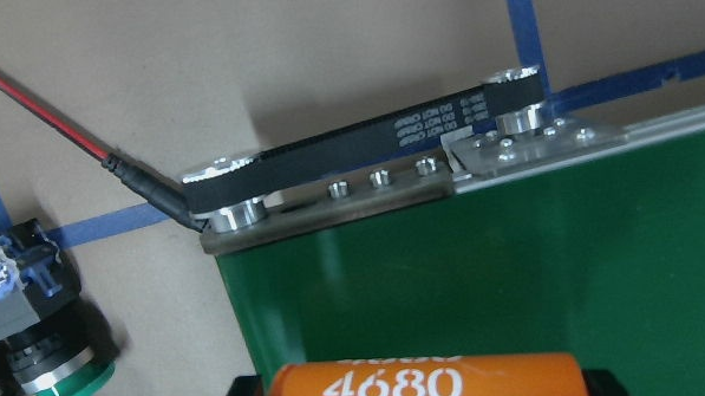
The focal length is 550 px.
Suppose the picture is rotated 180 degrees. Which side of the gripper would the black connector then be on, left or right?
right

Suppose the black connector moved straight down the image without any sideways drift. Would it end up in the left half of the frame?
yes

